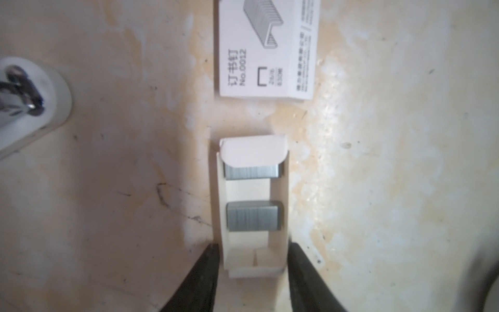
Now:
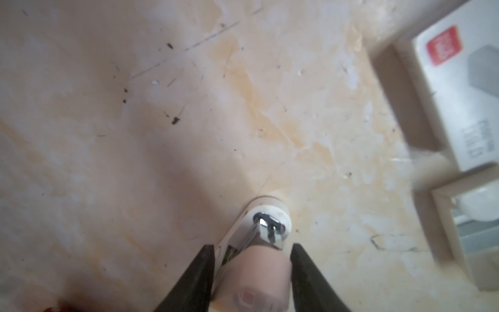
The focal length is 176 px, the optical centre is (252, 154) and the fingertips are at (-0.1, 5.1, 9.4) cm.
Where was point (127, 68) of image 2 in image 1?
out of view
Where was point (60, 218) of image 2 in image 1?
out of view
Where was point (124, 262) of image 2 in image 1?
out of view
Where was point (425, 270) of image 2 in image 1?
[201, 249]
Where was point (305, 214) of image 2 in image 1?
[91, 118]
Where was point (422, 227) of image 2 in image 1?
[210, 193]
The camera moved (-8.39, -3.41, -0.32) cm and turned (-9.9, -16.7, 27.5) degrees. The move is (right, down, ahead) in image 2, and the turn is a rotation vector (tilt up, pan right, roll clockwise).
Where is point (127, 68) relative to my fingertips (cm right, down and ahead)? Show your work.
Match in image 1: out of view, so can't triangulate
Depth ≈ 8.5 cm
Right of the camera ≈ -6.1 cm
Down from the camera ≈ -3.9 cm
From the fingertips = (right, down, depth) − fingertips = (-6.1, -3.9, 8.5) − (-0.1, 5.1, 9.4) = (-6.0, -9.0, -0.9) cm
Would the fingertips close on that exact spot? no
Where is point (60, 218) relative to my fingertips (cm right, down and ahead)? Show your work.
Match in image 1: out of view, so can't triangulate
Depth ≈ 13.1 cm
Right of the camera ≈ -14.4 cm
Down from the camera ≈ 4.5 cm
From the fingertips = (right, down, depth) − fingertips = (-14.4, 4.5, 13.1) − (-0.1, 5.1, 9.4) = (-14.3, -0.6, 3.7) cm
Would the fingertips close on that exact spot? no
